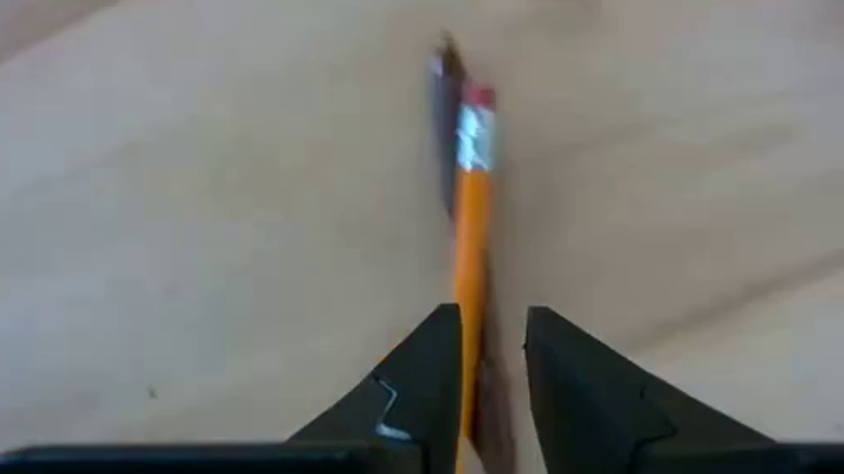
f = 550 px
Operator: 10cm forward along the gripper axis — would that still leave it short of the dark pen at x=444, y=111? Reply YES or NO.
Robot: NO.
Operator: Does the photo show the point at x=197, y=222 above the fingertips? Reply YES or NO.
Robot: YES.
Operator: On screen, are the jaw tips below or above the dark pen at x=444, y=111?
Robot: Below.
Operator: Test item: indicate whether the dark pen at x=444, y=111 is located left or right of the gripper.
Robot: Left.
